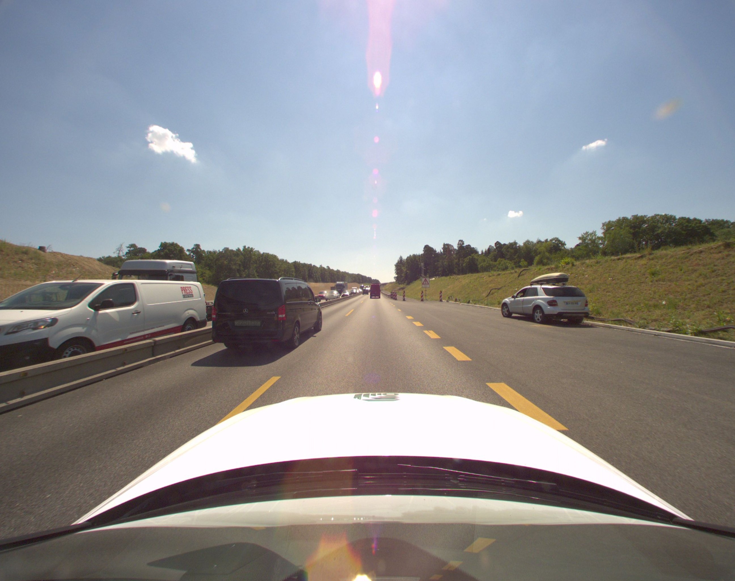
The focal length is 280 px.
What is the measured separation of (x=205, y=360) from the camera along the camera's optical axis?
6.11m

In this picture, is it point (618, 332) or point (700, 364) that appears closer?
point (700, 364)

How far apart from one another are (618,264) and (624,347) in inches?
517

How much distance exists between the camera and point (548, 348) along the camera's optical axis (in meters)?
7.07

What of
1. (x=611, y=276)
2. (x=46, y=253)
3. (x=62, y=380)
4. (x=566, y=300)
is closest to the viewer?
(x=62, y=380)

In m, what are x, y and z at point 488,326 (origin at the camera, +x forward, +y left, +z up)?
(11.44, -4.82, -1.54)

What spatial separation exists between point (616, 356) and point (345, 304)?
2559 cm

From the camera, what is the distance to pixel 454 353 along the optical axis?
655cm

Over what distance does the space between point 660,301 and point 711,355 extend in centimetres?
709

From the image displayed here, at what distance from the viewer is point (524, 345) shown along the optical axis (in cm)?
739

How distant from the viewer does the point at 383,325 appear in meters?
12.0

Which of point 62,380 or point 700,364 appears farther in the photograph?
point 700,364

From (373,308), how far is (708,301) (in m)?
18.3

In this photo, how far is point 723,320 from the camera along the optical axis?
29.1 feet

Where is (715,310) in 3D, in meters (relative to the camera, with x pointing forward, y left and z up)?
(8.84, -11.01, -0.67)

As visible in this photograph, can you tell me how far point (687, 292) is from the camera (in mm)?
11023

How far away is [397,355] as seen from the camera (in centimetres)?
650

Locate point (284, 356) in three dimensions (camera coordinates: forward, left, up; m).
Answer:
(6.56, 2.10, -1.58)

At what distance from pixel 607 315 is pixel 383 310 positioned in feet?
42.3

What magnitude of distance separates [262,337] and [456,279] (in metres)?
46.3

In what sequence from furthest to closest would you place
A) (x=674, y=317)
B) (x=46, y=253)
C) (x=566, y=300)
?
(x=46, y=253) > (x=566, y=300) > (x=674, y=317)

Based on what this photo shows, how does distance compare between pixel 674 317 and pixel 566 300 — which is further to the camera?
pixel 566 300

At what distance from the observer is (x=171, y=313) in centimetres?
778
